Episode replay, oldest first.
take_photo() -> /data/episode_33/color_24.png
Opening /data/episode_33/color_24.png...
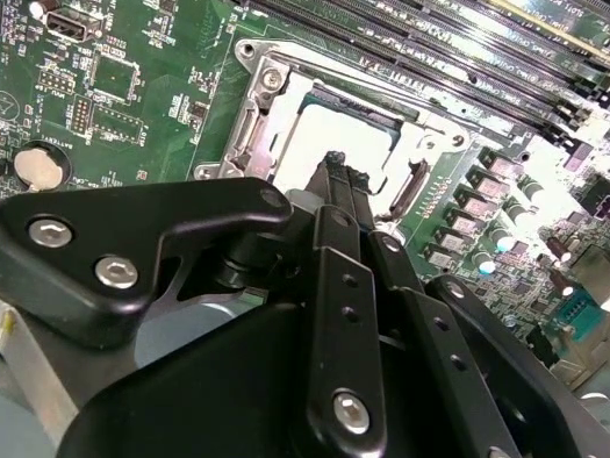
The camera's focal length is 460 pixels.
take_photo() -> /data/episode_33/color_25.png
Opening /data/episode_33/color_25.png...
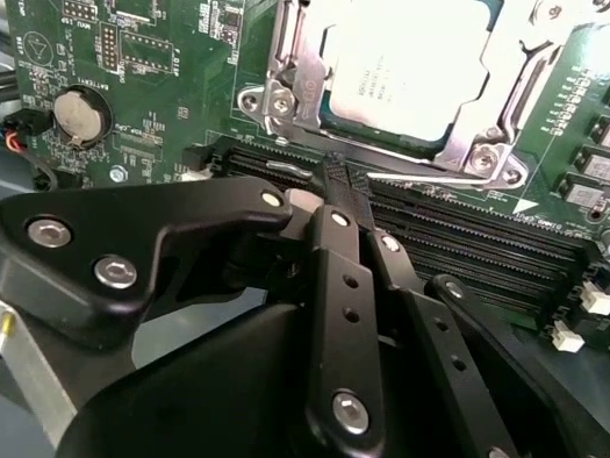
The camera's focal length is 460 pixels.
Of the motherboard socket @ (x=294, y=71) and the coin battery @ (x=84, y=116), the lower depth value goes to the motherboard socket.
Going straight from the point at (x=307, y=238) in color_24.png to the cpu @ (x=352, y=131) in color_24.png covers 86 mm.
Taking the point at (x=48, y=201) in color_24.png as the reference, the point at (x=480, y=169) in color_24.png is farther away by 125 mm.
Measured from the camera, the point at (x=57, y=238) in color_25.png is 71 mm away.
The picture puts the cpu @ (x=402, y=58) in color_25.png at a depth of 137 mm.
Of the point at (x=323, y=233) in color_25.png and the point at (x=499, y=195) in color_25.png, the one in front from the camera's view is the point at (x=323, y=233) in color_25.png.
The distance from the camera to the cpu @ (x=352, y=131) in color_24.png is 184 mm.
